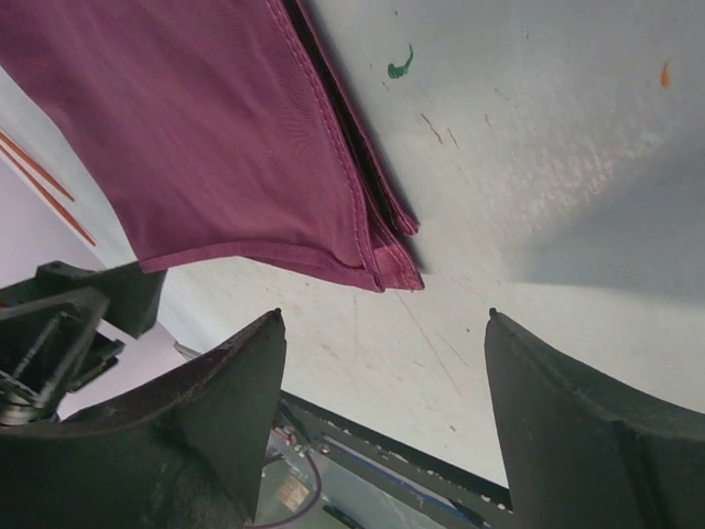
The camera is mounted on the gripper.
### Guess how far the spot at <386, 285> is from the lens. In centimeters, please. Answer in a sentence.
The distance between the lens and the spot at <386, 285> is 19.5cm.

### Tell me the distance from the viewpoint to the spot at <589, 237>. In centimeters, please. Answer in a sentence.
The spot at <589, 237> lies at roughly 11.9cm from the camera.

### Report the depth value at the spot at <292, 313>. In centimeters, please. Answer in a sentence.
The distance from the camera to the spot at <292, 313> is 32.2cm.

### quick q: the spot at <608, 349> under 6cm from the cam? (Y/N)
N

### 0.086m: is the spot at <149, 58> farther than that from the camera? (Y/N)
Y

